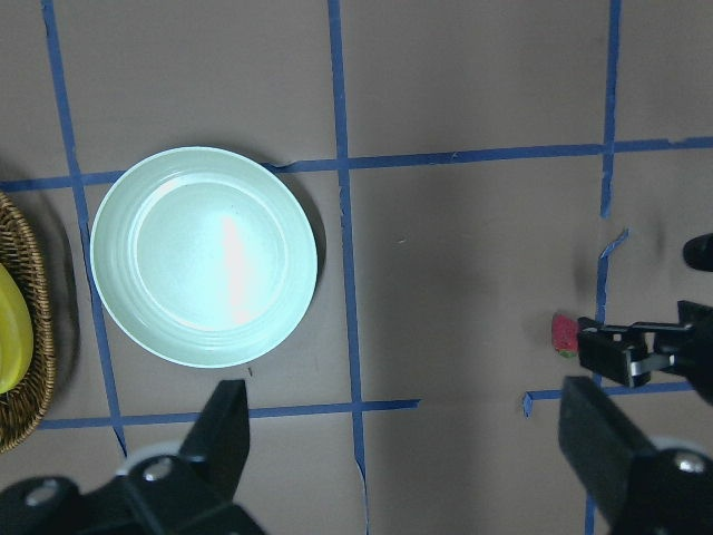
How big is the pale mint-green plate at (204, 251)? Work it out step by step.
Actual size ~ 19.9 cm
Edge pixels: (122, 176), (284, 338)
Apparent size = sqrt((284 - 122)**2 + (338 - 176)**2) = 229 px
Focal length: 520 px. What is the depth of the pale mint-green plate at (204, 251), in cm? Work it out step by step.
Distance = focal length * actual size / apparent size = 520 * 19.9 / 229 = 45.2 cm
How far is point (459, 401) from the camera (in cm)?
51.7
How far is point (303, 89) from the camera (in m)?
0.450
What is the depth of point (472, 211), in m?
0.476
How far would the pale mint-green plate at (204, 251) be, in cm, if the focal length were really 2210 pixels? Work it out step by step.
Distance = focal length * actual size / apparent size = 2210 * 19.9 / 229 = 192.0 cm
